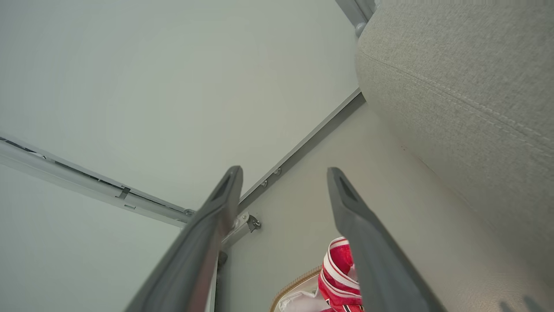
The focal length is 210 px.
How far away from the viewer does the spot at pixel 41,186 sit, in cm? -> 62.6 cm
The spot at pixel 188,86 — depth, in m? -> 0.663 m
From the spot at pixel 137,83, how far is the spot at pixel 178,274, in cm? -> 74.8 cm
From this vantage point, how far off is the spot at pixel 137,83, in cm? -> 62.9 cm
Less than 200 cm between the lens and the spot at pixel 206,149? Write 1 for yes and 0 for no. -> 1
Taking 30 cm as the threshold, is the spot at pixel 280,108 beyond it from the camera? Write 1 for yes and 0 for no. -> 1
